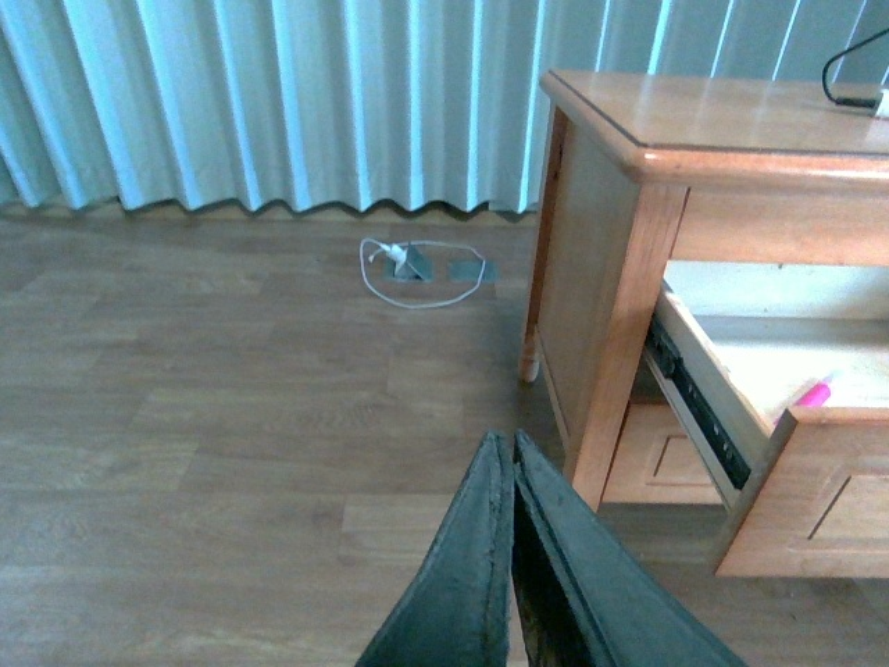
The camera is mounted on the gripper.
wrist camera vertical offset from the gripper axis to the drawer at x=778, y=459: Just 144 mm down.
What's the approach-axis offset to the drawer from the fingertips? Close to 154 mm.
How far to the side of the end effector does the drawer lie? 177 mm right or so.
